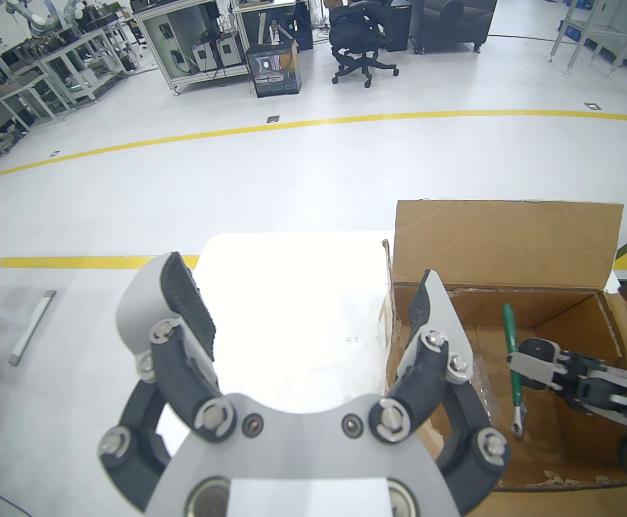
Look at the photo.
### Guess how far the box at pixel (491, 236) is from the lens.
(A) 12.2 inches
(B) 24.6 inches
A

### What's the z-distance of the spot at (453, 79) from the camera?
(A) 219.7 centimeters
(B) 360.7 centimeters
A

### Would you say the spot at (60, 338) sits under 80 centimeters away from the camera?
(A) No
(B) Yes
A

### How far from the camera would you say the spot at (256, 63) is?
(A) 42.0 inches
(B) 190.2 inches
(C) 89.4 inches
C

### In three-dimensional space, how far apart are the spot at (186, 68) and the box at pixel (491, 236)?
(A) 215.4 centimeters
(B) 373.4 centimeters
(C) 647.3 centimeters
B

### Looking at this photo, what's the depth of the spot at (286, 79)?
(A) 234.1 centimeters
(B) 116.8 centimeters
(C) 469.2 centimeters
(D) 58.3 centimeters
A

